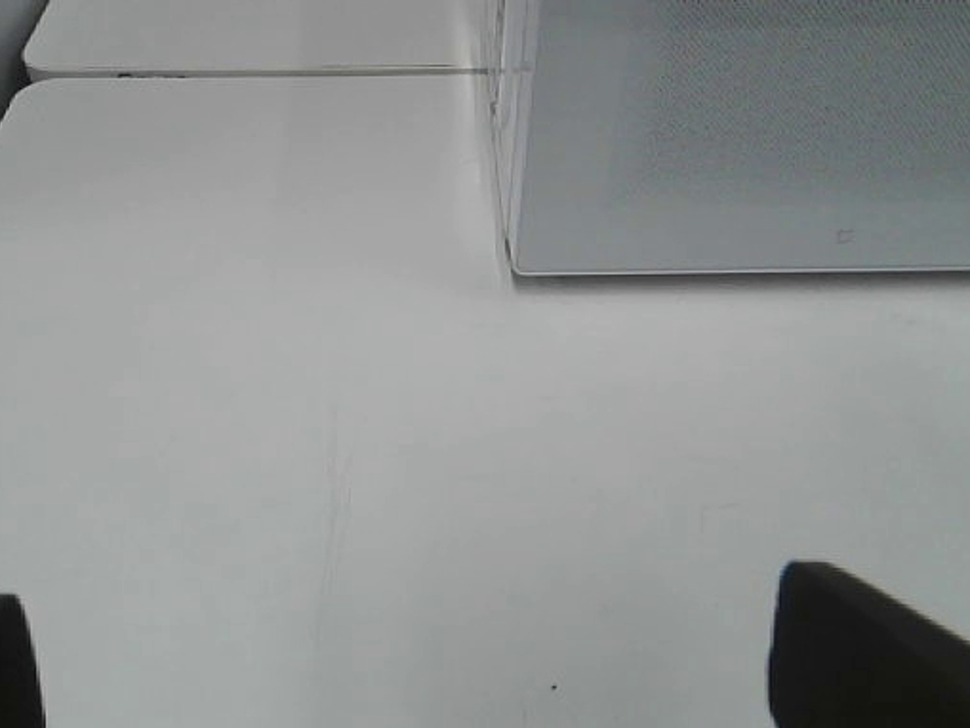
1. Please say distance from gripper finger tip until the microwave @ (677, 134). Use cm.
40.6
